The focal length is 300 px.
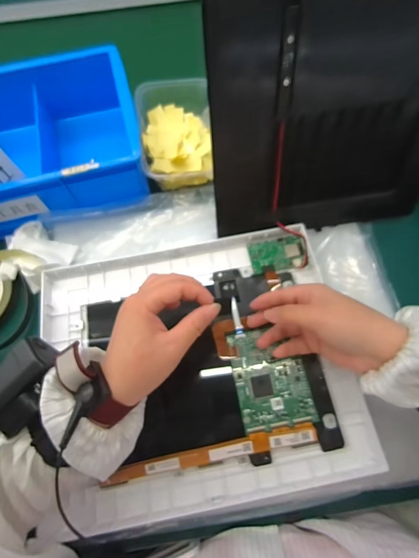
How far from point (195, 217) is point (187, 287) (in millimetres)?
169

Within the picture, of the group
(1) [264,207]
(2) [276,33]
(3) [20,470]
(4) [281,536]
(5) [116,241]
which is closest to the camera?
(3) [20,470]

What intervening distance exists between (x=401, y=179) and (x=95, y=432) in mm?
379

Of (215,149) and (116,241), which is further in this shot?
(116,241)

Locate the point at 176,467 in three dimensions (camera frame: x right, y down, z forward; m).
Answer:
(-0.030, 0.173, 0.276)

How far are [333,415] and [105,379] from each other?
0.22 meters

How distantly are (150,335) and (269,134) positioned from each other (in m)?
0.21

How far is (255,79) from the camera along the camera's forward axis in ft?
0.79

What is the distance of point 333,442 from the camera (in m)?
0.28

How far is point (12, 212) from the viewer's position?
35.0 centimetres

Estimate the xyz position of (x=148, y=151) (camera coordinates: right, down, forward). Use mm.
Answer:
(-78, -164, 386)

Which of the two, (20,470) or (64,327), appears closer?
(20,470)

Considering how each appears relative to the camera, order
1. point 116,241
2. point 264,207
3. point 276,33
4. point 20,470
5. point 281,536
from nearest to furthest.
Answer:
point 20,470 < point 276,33 < point 281,536 < point 264,207 < point 116,241

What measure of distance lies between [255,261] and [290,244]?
46 mm

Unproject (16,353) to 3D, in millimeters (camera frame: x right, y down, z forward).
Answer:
(-133, 52, 208)

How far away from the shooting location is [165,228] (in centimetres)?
37.6

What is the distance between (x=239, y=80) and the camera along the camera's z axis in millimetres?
239

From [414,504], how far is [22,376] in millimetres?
508

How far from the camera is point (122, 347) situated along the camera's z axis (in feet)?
0.69

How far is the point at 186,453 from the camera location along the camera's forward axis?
10.92 inches

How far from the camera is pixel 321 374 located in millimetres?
299

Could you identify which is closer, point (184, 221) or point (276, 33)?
point (276, 33)

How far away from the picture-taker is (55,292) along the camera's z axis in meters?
0.34
